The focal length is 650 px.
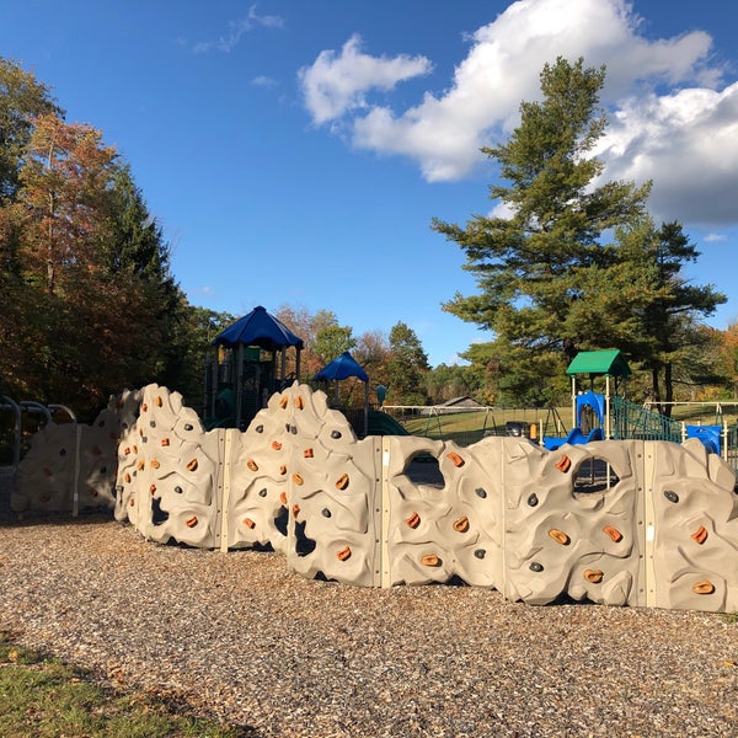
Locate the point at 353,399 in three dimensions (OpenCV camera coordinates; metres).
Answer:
(-1.06, 2.07, 44.59)

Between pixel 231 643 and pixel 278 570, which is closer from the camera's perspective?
pixel 231 643

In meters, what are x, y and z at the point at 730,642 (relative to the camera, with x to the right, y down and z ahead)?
(2.82, 2.14, 5.07)

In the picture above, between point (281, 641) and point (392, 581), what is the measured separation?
6.55ft

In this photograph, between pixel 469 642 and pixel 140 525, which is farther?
pixel 140 525

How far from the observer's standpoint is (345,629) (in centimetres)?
539

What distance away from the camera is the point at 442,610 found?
5.99 m

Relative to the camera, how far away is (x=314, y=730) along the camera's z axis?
11.3ft

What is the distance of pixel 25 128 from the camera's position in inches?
1101

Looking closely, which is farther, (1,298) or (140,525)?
(1,298)

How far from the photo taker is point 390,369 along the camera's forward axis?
5097 cm

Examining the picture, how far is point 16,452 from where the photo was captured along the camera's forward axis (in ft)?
45.5

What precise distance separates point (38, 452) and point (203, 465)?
4523 millimetres

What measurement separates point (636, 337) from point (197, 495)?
21528 mm

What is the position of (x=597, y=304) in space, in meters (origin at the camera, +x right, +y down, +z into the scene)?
(8.50, -2.41, 24.16)

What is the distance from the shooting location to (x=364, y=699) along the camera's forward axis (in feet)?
12.8

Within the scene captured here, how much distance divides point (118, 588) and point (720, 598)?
576 centimetres

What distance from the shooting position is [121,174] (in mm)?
29266

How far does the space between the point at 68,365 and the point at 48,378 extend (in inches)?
26.8

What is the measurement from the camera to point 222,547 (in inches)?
331

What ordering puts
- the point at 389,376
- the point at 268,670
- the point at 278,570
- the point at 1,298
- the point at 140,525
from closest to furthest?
the point at 268,670, the point at 278,570, the point at 140,525, the point at 1,298, the point at 389,376

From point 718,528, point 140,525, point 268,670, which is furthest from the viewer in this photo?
point 140,525

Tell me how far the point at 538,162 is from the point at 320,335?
2071cm
